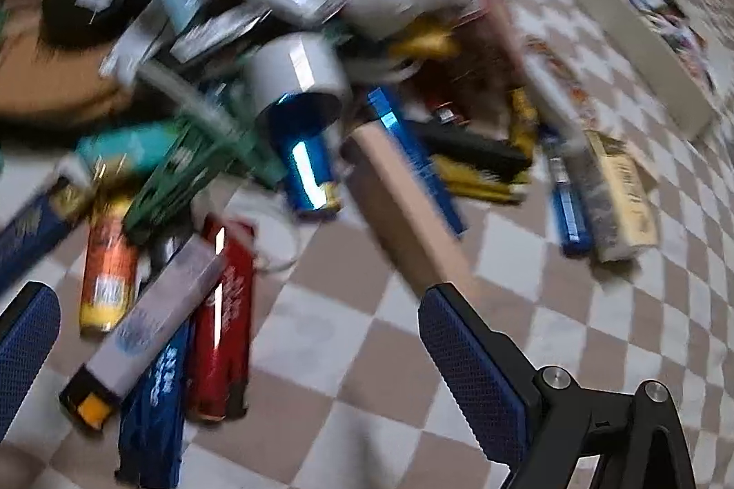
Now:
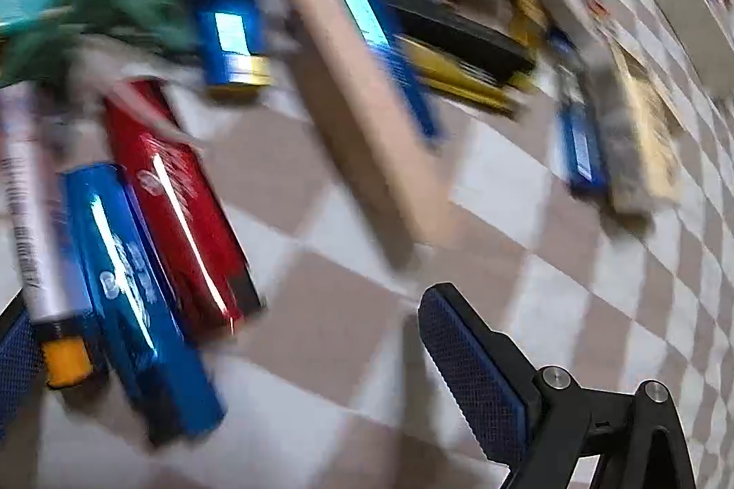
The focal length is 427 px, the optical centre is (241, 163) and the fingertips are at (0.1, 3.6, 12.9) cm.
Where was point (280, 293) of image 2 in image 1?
[360, 354]
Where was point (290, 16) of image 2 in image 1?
[346, 148]
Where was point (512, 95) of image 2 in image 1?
[516, 188]
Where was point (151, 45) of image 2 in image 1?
[248, 176]
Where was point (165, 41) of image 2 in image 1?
[262, 176]
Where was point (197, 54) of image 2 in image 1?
[283, 182]
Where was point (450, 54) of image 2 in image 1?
[467, 164]
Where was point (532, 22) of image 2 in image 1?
[527, 120]
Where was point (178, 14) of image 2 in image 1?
[268, 153]
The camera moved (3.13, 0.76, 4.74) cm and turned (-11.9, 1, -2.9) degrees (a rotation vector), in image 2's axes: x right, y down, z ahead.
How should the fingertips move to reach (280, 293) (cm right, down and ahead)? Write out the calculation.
Same point in image 1: (360, 354)
Lens distortion: too large to triangulate
Depth ≈ 11.8 cm
Right of the camera = (x - centre x) · depth / focal length = (280 - 241) · 11.8 / 427 = 1.1 cm
Down from the camera = (y - centre y) · depth / focal length = (293 - 163) · 11.8 / 427 = 3.6 cm
From the fingertips = (right, down, depth) - fingertips = (1.1, 3.6, 11.8) - (0.1, 3.6, 12.9) = (1.0, 0.0, -1.1) cm
Is that point where the fingertips would close? yes
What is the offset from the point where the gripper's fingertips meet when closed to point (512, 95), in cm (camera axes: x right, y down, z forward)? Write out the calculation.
Same point in image 1: (516, 188)
Lens distortion: too large to triangulate
Depth ≈ 14.5 cm
Right of the camera ≈ 10.9 cm
Down from the camera ≈ -2.7 cm
From the fingertips = (right, down, depth) - fingertips = (10.9, -2.7, 14.5) - (0.1, 3.6, 12.9) = (10.8, -6.3, 1.6) cm
Is that point where the fingertips would close? no
